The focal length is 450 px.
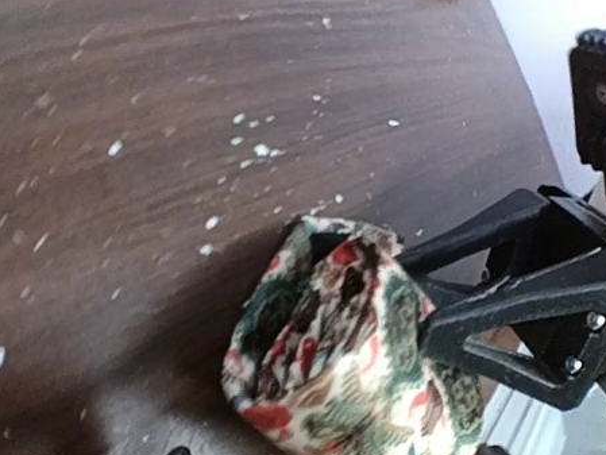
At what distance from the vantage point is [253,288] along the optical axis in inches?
6.30

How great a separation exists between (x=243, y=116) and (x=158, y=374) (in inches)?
4.03

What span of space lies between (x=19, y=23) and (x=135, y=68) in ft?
0.147

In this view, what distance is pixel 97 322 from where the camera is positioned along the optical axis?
4.71 inches

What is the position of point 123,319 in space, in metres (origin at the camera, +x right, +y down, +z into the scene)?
(-0.053, 0.027, 0.125)

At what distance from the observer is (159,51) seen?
15.5cm

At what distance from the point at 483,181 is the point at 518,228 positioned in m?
0.154

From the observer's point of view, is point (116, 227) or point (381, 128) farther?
point (381, 128)

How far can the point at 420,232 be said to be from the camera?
24.3 centimetres

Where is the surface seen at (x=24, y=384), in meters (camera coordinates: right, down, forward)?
(-0.075, 0.041, 0.101)

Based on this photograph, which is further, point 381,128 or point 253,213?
point 381,128

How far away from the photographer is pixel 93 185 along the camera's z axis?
0.421 ft

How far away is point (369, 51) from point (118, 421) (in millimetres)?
231

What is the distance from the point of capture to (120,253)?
0.130 m

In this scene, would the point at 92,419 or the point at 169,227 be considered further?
the point at 169,227

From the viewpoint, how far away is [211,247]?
15.2 centimetres

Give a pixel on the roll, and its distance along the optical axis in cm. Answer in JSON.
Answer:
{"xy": [347, 403], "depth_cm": 11.1}

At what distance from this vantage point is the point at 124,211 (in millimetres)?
134
